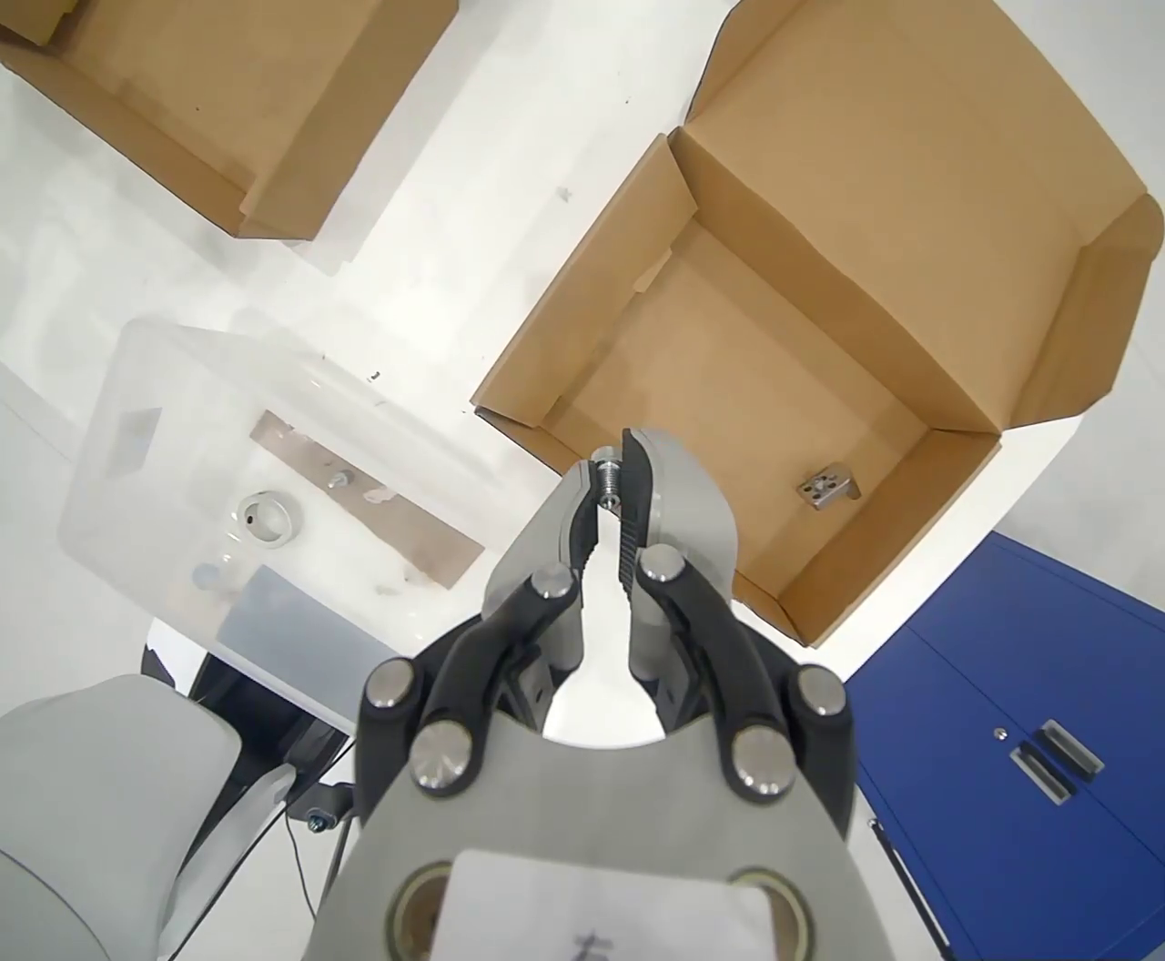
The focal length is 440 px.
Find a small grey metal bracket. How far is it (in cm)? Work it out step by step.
Location: (825, 487)
Endpoints: (805, 499), (853, 477)
Apparent size = sqrt((853 - 805)^2 + (499 - 477)^2) = 53 px
True size ≈ 4.1 cm
Distance = focal length * true size / apparent size = 440 * 4.1 / 53 = 34.0 cm
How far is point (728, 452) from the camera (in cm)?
36.8
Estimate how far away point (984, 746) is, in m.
0.726
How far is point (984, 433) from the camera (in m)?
0.321
